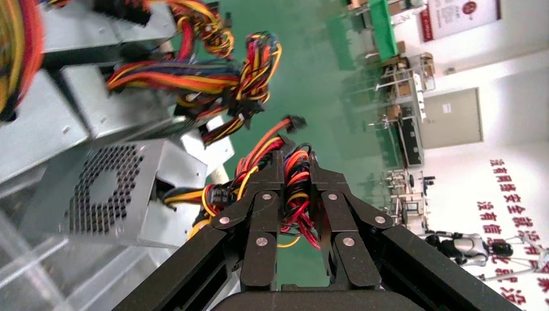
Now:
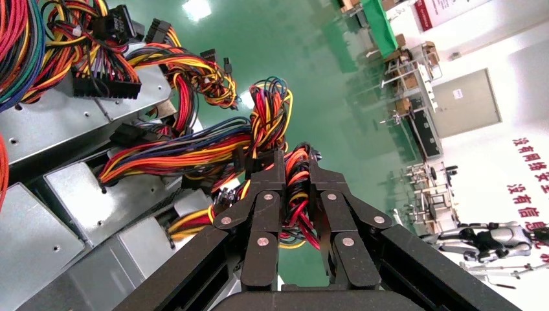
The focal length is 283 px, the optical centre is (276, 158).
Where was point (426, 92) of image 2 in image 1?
[418, 101]
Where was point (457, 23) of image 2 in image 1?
[456, 39]
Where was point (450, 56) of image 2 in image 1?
[446, 71]
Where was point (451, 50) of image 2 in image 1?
[447, 64]
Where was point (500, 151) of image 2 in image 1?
[476, 169]
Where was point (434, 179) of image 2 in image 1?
[412, 186]
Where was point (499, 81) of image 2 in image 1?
[486, 102]
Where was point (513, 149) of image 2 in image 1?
[489, 168]
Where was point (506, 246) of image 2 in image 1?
[465, 255]
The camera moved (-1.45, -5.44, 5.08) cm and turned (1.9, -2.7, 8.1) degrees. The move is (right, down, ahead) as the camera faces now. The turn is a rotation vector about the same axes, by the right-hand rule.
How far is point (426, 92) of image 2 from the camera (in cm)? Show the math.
Match in image 1: (418, 101)
Lens distortion: small
Without the rotation = (418, 101) rotated by (-1.9, 2.7, -8.1) degrees = (425, 89)
Parallax in y = 89 − 92 = -3 px, too small to triangulate
Depth by eye ≈ 430.4 cm
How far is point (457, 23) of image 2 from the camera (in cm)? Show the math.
Match in image 1: (456, 39)
Lens distortion: small
Without the rotation = (456, 39) rotated by (-1.9, 2.7, -8.1) degrees = (454, 21)
Parallax in x = 454 − 457 = -3 px, too small to triangulate
Depth by eye ≈ 443.7 cm
